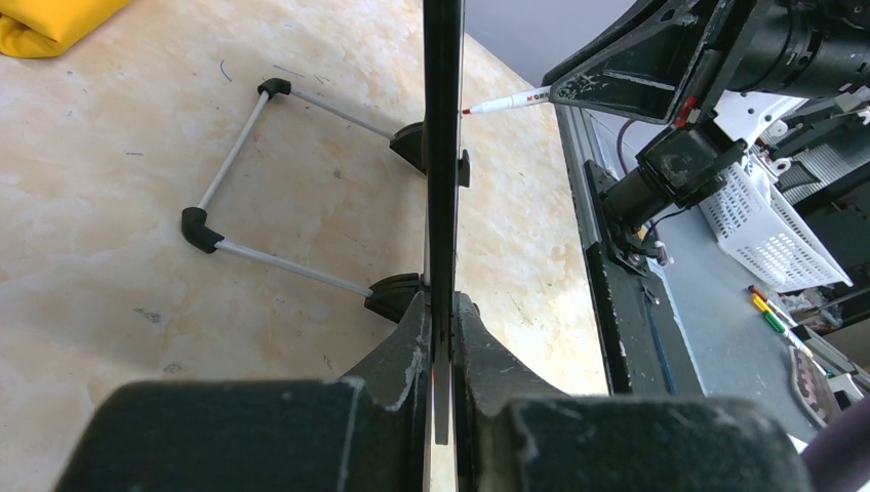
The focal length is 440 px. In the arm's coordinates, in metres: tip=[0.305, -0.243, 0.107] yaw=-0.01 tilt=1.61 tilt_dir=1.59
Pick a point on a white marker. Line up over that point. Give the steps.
White marker: pixel (536, 96)
Going straight down, the gripper lands at: (331, 409)
Error right in the image ≈ 0.067 m
Error up in the image ≈ 0.189 m
Image right, in the arm's axes = (cos(yaw), sin(yaw)) = (cos(-0.01), sin(-0.01)) = (1.000, -0.010)
Image up, in the arm's axes = (-sin(yaw), cos(yaw)) = (0.010, 1.000)
Move = error right * image right + error up * image up = 0.067 * (1.000, -0.010) + 0.189 * (0.010, 1.000) = (0.069, 0.188) m
New position = tip + move = (0.305, -0.243) + (0.069, 0.188) = (0.374, -0.055) m
Distance to move = sqrt(0.069^2 + 0.188^2) = 0.200 m
Lined up before moving (within 0.02 m)? 0.200 >= 0.02, so no
